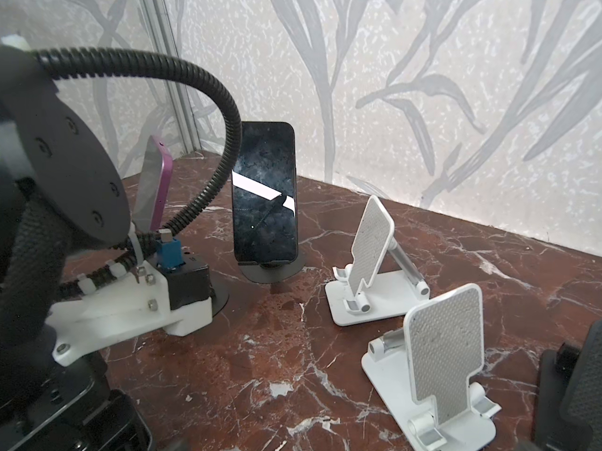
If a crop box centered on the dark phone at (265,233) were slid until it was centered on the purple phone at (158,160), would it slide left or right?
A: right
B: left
B
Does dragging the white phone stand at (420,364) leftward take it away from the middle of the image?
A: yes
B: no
B
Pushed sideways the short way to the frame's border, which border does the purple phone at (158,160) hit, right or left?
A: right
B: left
B
